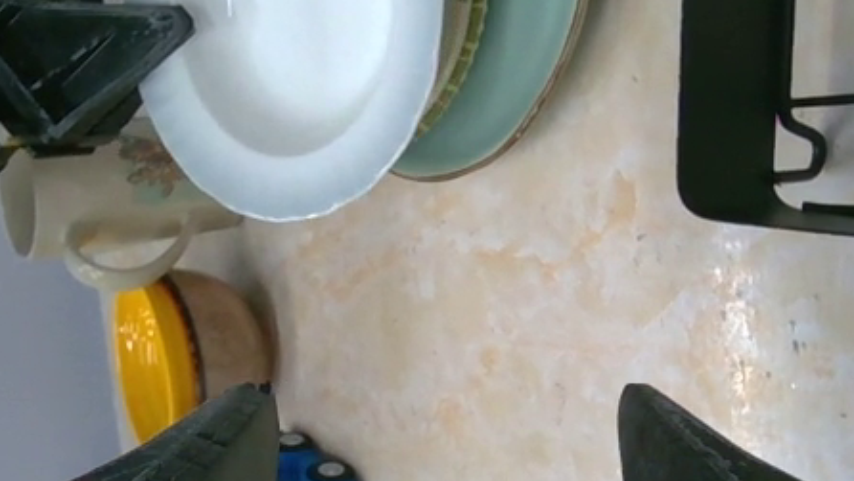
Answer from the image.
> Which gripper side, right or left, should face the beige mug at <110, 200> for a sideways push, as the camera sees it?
left
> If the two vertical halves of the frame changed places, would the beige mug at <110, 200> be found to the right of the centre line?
yes
